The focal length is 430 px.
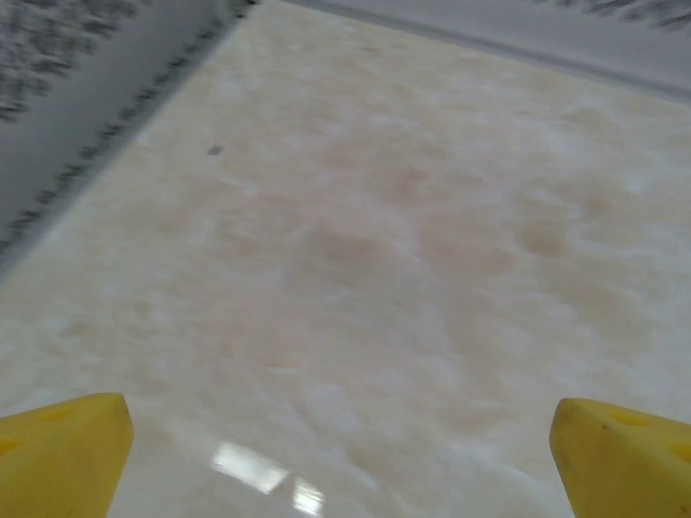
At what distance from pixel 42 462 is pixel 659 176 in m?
0.44

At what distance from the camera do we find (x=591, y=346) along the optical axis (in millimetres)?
280

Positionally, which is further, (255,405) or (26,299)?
(26,299)

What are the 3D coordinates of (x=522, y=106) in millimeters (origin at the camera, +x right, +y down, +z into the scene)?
(171, -146, 393)

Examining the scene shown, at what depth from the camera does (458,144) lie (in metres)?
0.37

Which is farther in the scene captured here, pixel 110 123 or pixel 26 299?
pixel 110 123

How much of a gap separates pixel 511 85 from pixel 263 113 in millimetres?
238

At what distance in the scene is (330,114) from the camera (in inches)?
15.37

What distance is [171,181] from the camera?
35.5 centimetres

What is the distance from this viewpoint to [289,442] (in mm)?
256

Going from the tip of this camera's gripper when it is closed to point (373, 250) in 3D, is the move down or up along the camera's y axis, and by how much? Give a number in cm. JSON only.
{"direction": "up", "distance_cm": 4.3}

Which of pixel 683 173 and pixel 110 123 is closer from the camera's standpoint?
pixel 683 173

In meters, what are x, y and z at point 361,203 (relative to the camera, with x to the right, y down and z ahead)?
(0.018, -0.047, 0.341)

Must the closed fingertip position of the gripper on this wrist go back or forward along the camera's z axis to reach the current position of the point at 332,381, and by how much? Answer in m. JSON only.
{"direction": "forward", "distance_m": 0.179}

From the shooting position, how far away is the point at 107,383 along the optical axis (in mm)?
275

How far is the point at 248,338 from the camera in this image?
0.945 ft

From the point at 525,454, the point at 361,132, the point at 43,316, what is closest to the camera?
the point at 525,454

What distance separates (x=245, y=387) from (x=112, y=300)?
12.0 centimetres

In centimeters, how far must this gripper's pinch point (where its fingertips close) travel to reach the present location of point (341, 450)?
17.7

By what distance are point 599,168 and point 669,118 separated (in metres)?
0.10

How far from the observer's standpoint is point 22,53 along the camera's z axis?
337mm

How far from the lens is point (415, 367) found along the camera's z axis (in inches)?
10.86

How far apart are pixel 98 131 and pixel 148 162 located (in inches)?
3.75

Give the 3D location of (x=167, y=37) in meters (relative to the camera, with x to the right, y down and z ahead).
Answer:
(-0.187, -0.248, 0.462)

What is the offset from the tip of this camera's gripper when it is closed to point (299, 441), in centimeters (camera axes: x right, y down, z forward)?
(-2.4, 7.4, 16.2)

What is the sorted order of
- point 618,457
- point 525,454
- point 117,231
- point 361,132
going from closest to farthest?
point 618,457 → point 525,454 → point 117,231 → point 361,132

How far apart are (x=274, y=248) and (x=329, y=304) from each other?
6.2 centimetres
